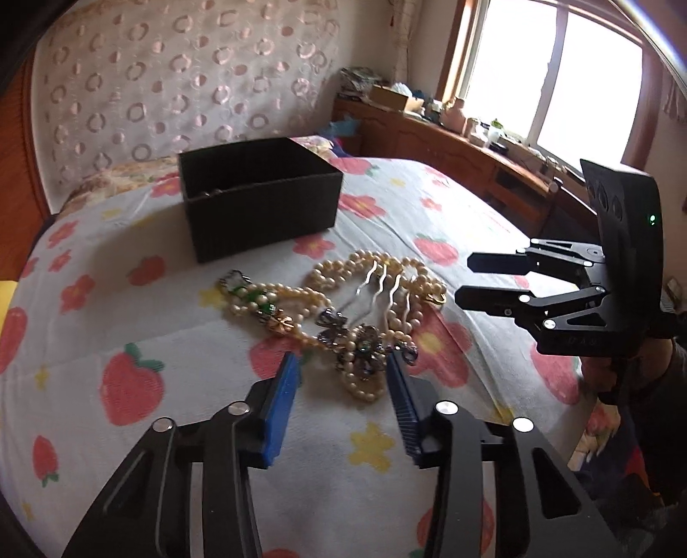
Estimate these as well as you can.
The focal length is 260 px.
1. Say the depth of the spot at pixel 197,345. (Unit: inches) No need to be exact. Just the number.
6
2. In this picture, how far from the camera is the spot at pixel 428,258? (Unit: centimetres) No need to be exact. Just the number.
24
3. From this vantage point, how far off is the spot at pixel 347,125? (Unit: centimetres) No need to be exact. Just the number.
165
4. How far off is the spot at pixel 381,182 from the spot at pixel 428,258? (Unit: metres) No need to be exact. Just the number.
0.17
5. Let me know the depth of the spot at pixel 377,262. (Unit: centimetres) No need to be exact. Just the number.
21
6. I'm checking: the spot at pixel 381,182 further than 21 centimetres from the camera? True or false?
True
